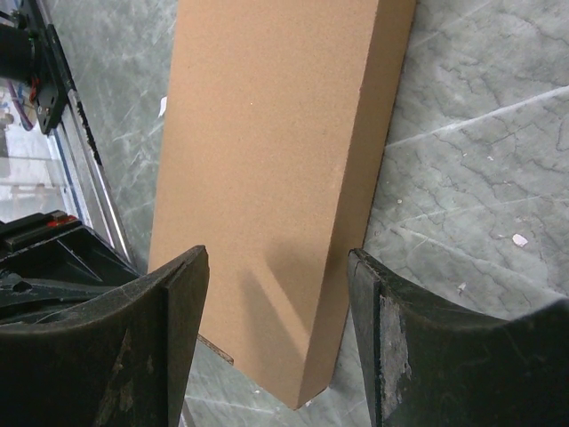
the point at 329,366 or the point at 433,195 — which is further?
the point at 329,366

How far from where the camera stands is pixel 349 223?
151mm

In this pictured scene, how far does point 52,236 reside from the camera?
0.25 metres

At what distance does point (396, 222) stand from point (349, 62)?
0.07 metres

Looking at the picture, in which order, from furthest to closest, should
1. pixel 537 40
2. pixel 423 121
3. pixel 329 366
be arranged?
pixel 329 366 > pixel 423 121 > pixel 537 40

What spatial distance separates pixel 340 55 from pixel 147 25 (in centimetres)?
22.3

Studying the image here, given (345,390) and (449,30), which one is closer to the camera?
(449,30)

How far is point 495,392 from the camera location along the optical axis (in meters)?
0.05

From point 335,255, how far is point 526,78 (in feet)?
0.32

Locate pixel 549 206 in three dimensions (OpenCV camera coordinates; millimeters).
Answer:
(92, -1, 122)

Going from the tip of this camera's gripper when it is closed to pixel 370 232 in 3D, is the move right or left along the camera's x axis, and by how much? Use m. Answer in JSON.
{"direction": "right", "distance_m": 0.040}

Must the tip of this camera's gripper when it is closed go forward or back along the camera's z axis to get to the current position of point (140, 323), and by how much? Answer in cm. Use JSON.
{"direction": "back", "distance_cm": 6.5}

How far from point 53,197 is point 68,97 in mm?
121

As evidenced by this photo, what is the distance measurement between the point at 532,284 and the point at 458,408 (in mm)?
90

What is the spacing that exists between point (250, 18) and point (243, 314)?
14.4 centimetres

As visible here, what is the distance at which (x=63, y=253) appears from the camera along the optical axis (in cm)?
24.8

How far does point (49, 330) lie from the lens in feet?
0.20

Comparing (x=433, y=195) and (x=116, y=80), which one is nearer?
(x=433, y=195)

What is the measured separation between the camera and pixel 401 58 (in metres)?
0.15

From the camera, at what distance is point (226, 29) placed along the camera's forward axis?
177 millimetres

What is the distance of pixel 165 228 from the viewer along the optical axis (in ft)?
0.70

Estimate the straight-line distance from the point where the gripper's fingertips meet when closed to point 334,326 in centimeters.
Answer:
4.6

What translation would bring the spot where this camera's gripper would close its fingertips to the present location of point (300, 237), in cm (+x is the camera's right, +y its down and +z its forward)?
(0.7, -0.6, 0.2)

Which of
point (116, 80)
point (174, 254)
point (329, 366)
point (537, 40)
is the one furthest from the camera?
point (116, 80)

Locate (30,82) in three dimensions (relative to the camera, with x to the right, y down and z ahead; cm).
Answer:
(-32.3, -15.9, 42.8)

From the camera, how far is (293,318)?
15.5 centimetres

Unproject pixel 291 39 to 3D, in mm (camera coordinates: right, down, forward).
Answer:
(0, -75, 152)
